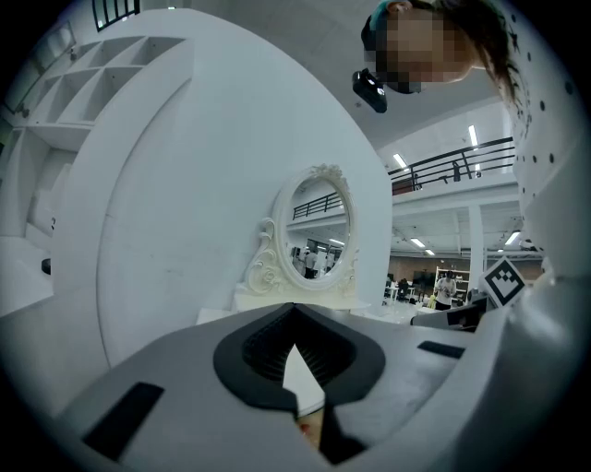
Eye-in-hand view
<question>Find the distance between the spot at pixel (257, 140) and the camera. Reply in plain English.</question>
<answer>Seen from the camera, the spot at pixel (257, 140) lies at a depth of 60.4 centimetres.</answer>
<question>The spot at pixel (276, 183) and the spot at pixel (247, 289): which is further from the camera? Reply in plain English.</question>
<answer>In terms of distance to the camera, between the spot at pixel (276, 183) and the spot at pixel (247, 289) the larger belongs to the spot at pixel (276, 183).</answer>
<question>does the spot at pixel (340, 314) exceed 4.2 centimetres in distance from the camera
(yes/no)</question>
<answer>Yes.</answer>
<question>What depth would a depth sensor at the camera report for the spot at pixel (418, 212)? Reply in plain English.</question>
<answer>The distance from the camera to the spot at pixel (418, 212) is 249.1 centimetres.</answer>
